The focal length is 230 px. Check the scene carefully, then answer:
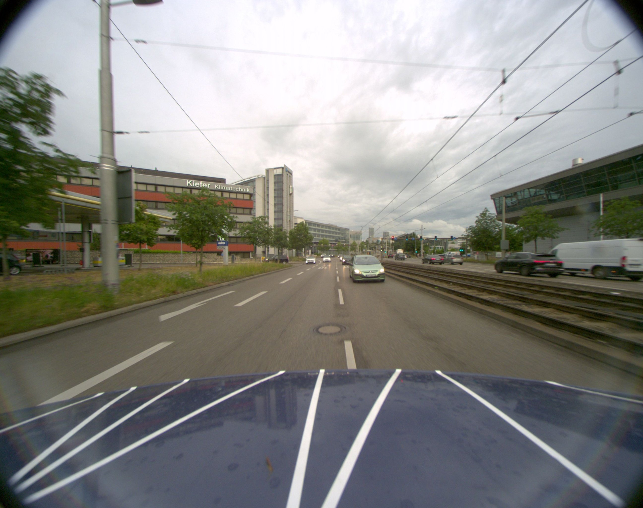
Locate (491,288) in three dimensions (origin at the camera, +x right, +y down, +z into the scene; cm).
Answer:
(810, 151, 1083)

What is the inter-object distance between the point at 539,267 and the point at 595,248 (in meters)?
4.27

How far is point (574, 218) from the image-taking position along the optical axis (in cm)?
4237

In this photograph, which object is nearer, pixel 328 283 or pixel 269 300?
pixel 269 300

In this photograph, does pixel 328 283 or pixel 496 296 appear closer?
pixel 496 296

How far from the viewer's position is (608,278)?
13532 mm

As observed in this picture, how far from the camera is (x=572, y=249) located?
15.9 m

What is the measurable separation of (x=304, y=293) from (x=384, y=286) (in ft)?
13.7

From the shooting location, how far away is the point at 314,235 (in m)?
64.1

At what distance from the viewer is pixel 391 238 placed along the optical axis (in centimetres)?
5386

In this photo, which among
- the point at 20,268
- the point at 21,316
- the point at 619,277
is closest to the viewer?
the point at 21,316

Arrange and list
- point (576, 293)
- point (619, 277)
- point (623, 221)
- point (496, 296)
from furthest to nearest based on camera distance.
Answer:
point (623, 221) → point (619, 277) → point (576, 293) → point (496, 296)

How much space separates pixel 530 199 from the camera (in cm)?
4644

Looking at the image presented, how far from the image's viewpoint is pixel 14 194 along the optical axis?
5604mm

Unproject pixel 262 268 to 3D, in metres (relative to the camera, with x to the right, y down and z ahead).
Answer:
(-5.94, 1.16, 22.06)

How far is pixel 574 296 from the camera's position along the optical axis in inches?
337

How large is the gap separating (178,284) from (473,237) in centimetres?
4951

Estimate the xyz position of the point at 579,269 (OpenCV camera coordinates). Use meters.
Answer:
(17.38, 0.90, 15.30)

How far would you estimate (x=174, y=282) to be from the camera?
10.5 m

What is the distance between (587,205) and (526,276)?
1440 inches

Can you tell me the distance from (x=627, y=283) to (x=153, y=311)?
23993 mm

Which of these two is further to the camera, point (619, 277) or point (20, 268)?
point (20, 268)

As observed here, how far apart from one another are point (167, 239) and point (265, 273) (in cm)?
4688
